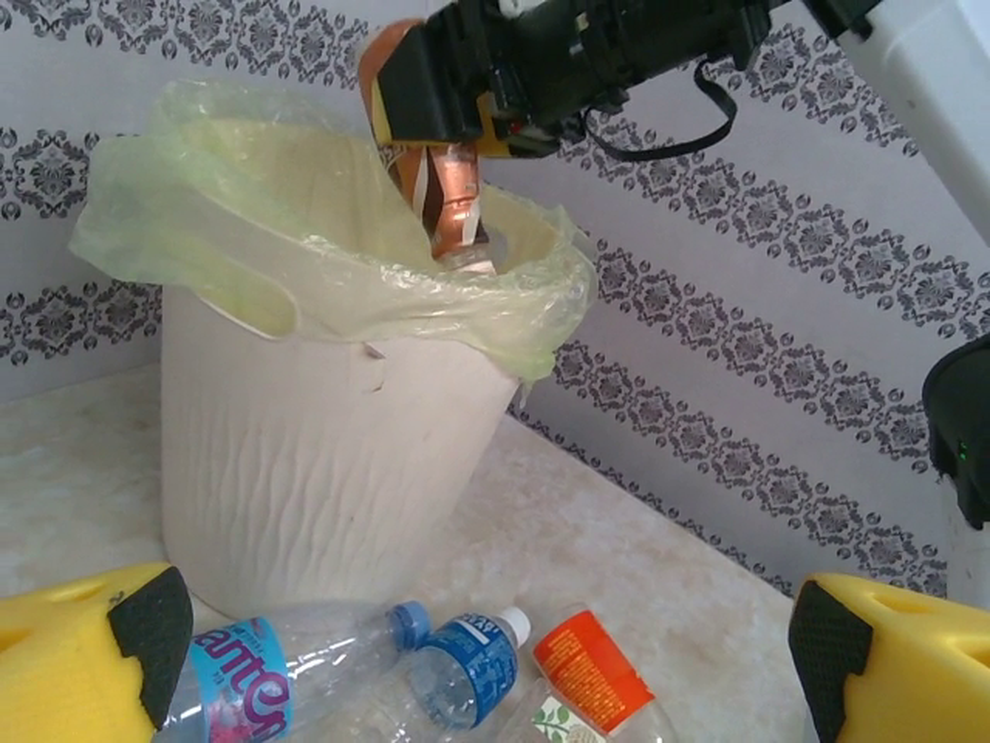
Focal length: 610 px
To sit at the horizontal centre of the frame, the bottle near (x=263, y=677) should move right.
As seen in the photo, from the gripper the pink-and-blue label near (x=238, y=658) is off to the left.
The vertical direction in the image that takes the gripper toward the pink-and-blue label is down.
